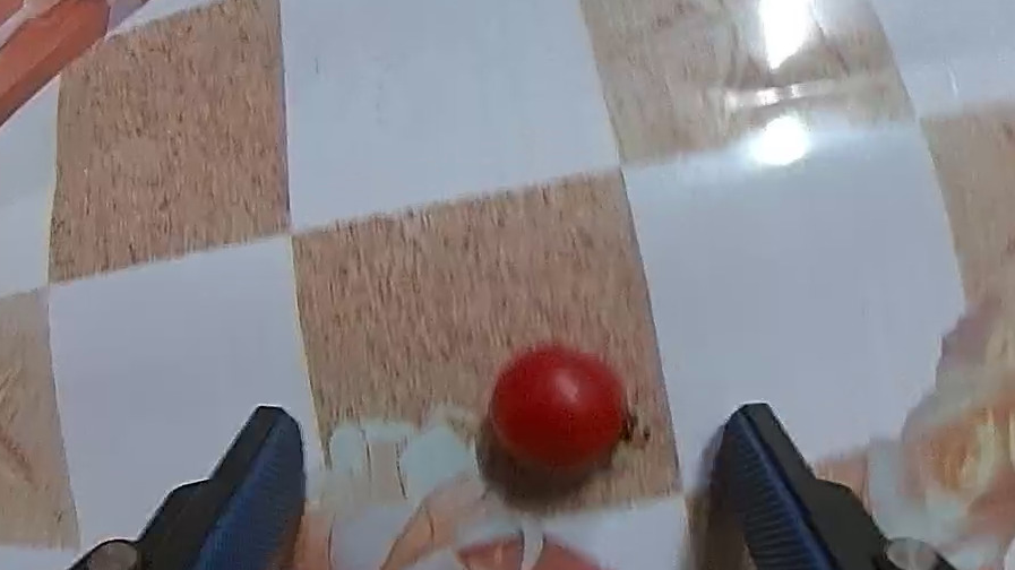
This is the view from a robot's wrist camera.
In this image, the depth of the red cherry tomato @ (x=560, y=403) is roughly 10.8 cm.
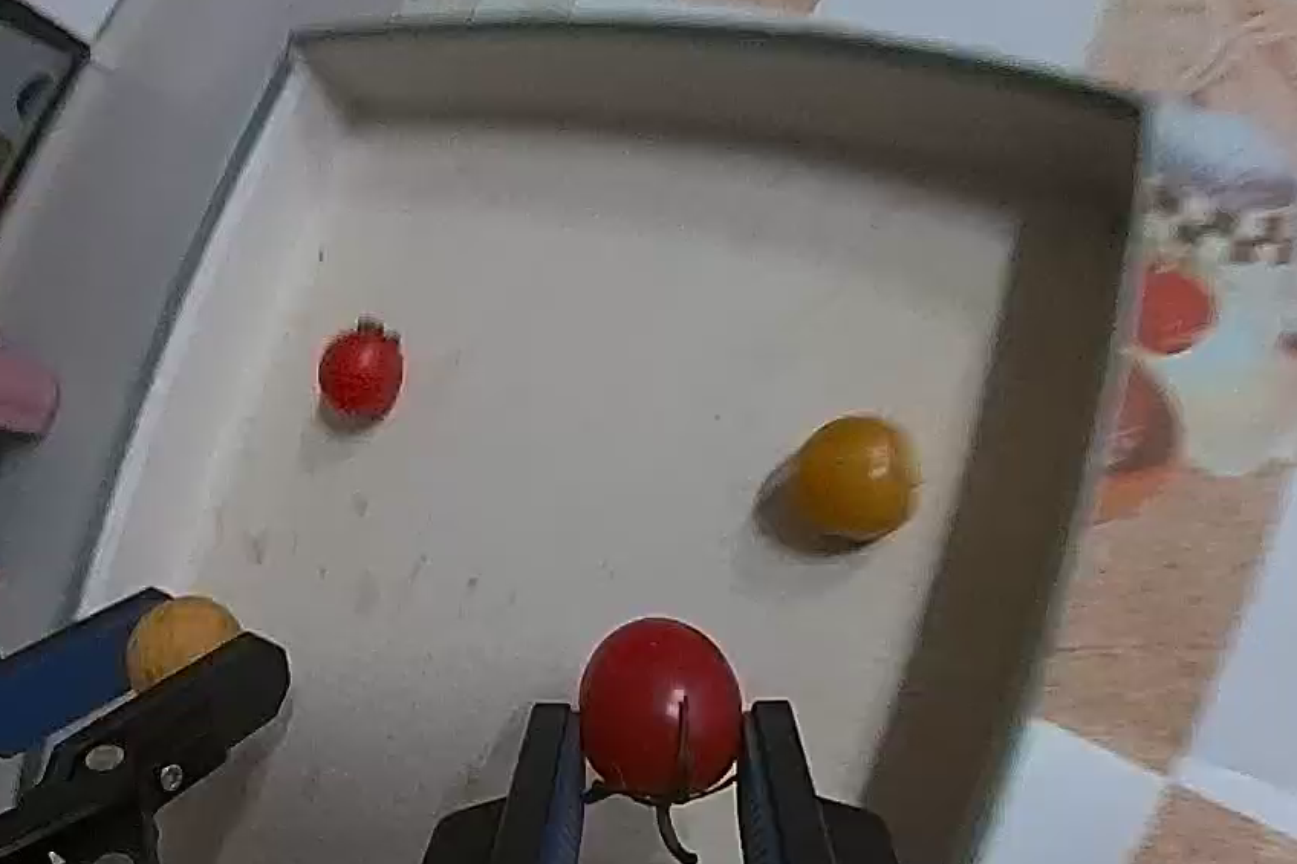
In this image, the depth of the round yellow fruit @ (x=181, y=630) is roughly 16.4 cm.
